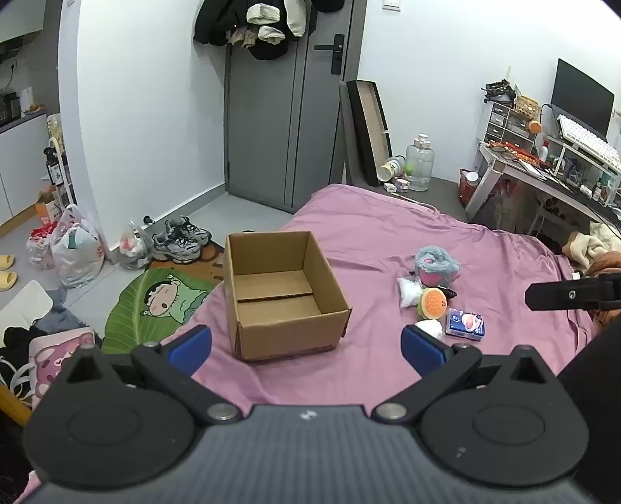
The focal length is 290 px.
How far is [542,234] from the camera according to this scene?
3.238 feet

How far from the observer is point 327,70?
1.192 m

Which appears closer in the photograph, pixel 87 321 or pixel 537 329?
pixel 537 329

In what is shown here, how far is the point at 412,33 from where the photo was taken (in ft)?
3.059

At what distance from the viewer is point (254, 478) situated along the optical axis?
0.040 metres

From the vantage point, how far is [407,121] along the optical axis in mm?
1184

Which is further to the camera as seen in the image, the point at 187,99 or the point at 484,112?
the point at 187,99

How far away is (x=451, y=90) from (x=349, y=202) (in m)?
0.795

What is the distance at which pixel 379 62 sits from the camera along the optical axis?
1078 mm

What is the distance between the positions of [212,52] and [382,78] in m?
0.927

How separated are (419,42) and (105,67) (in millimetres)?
1338

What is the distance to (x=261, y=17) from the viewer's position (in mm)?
928

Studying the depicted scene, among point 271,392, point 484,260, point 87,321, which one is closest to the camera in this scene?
point 271,392

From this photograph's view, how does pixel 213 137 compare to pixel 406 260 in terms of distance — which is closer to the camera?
pixel 406 260

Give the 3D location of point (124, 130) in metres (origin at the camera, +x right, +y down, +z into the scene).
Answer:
(-0.812, -0.570, 1.006)

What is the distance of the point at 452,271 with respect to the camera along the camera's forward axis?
52.4 centimetres

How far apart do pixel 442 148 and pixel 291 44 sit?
91.2 cm

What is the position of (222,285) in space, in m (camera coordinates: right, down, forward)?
(-0.162, 0.051, 0.534)

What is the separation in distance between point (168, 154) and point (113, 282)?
70.4 centimetres

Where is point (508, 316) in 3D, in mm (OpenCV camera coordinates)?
(407, 118, 475)

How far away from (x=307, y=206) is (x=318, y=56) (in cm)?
92.5

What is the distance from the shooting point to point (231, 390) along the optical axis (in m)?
0.366

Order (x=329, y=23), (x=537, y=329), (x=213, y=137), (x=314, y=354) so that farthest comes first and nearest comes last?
(x=213, y=137), (x=329, y=23), (x=537, y=329), (x=314, y=354)
